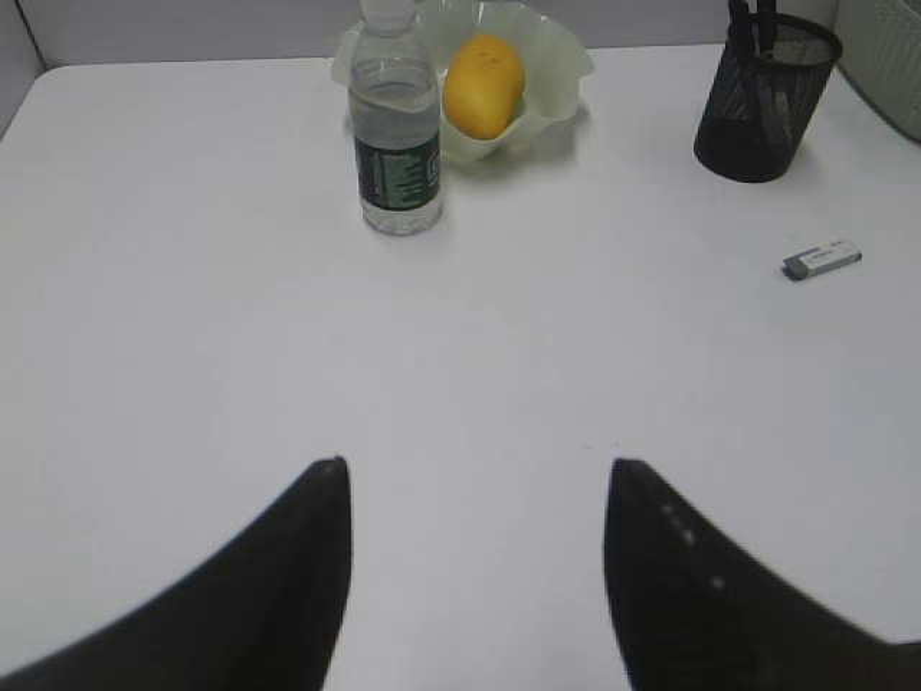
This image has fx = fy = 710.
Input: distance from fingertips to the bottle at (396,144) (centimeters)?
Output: The bottle at (396,144) is 36.5 centimetres away.
